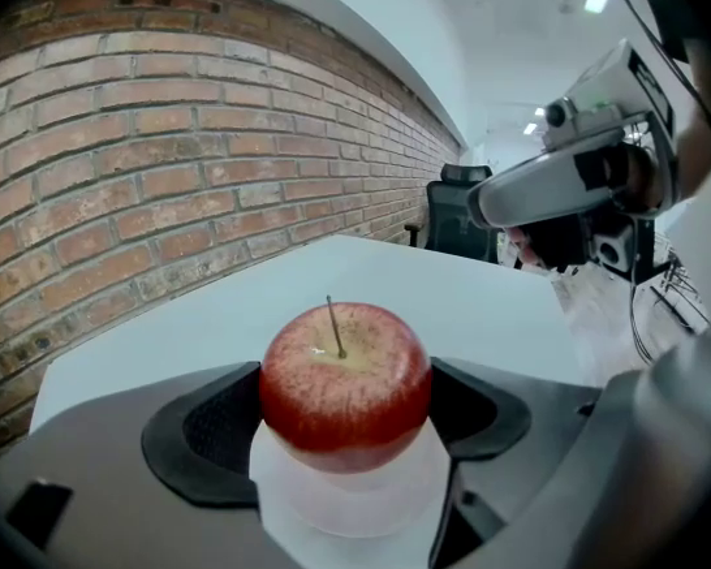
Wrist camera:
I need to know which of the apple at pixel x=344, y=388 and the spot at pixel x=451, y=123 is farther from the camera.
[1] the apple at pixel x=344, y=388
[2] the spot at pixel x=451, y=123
2

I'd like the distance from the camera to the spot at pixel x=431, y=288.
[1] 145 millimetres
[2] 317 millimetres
2

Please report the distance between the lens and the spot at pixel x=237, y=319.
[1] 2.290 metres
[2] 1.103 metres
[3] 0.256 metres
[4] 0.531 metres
3

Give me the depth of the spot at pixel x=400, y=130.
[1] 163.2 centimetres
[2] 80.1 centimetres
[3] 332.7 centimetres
2

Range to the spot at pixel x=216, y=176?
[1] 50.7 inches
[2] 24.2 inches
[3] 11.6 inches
3

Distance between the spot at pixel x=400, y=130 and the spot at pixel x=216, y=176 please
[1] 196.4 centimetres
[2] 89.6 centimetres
2

